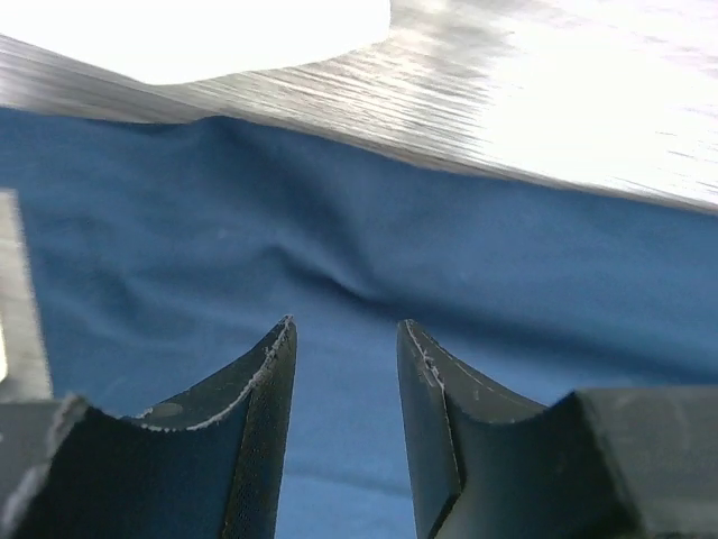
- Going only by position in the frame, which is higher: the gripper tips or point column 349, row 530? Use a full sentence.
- In the frame, the gripper tips appear higher than point column 349, row 530.
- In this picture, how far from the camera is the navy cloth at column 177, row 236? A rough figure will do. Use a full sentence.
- As far as I can tell, the navy cloth is 0.20 m from the camera.
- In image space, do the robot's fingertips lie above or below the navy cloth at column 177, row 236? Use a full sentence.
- In the frame, the robot's fingertips are below the navy cloth at column 177, row 236.
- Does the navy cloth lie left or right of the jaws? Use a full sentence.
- The navy cloth lies to the gripper's left.
